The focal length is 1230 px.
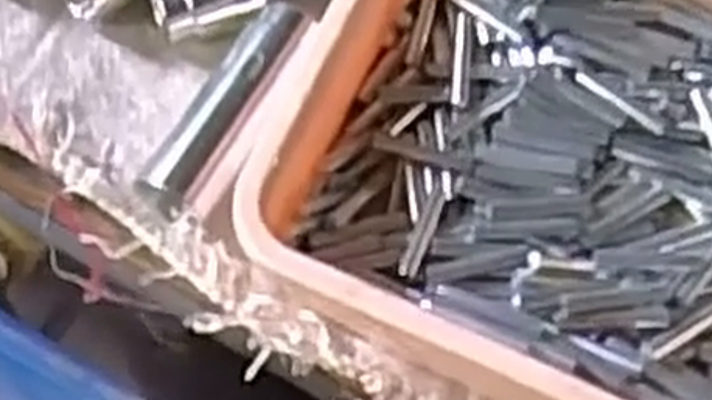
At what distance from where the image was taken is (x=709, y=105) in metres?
0.345

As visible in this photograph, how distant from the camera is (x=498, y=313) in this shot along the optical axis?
12.66 inches

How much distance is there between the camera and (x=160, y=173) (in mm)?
328

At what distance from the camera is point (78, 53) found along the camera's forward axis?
0.366 meters

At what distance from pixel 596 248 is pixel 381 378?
0.220ft

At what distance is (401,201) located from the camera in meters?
0.344

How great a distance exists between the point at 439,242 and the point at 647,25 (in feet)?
0.289

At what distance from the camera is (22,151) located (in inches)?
13.55

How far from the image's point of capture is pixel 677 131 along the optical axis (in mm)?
347

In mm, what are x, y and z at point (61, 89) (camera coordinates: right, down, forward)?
(-87, -33, 358)

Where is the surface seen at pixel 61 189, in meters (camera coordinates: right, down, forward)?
(-0.084, -0.003, 0.344)

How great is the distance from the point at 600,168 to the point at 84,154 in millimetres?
144

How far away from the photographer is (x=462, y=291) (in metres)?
0.327

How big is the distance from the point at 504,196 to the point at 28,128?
0.135 m

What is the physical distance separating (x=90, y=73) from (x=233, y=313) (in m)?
0.088

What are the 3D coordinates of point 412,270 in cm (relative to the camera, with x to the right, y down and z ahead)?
(1.4, 1.8, 32.8)

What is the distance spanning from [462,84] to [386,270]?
0.057 metres

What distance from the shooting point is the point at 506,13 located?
353mm
